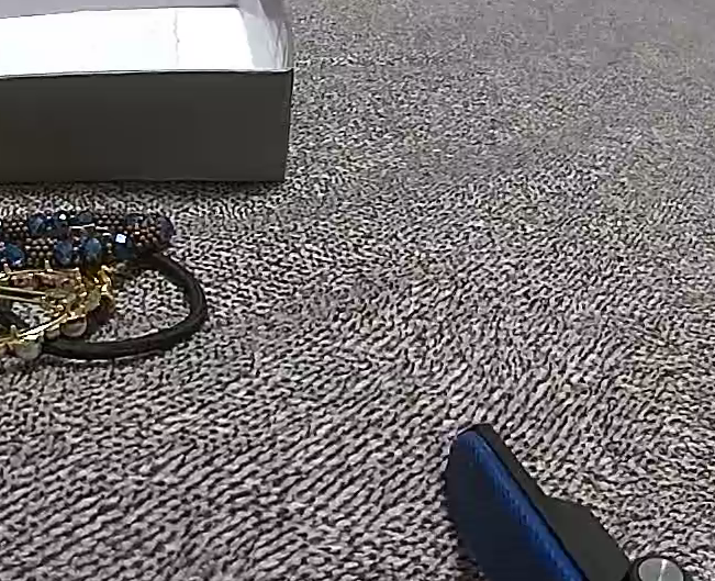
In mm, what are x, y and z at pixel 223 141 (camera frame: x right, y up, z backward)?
(-39, 45, -196)

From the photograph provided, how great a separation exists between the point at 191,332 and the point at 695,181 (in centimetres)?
20.9

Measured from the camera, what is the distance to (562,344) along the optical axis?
6.14 inches

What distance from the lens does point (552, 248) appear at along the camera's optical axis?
7.57 inches

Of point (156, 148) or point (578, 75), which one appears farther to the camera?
point (578, 75)

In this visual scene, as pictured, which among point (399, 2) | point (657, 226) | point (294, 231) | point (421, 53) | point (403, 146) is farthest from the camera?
point (399, 2)

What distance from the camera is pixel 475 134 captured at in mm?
253

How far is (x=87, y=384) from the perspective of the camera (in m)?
0.129

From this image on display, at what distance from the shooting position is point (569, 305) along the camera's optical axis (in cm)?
17.0

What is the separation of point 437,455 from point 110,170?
130 millimetres

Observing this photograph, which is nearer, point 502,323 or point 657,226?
point 502,323

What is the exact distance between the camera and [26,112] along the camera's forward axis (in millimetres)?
174

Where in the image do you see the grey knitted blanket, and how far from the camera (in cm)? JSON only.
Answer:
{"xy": [507, 246], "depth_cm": 18.8}

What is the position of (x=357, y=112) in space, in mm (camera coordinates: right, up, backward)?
(2, 67, -252)

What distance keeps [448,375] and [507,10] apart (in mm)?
340

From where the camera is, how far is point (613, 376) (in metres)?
0.150

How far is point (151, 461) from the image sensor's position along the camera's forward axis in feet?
0.377

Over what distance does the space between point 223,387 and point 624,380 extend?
0.091 meters
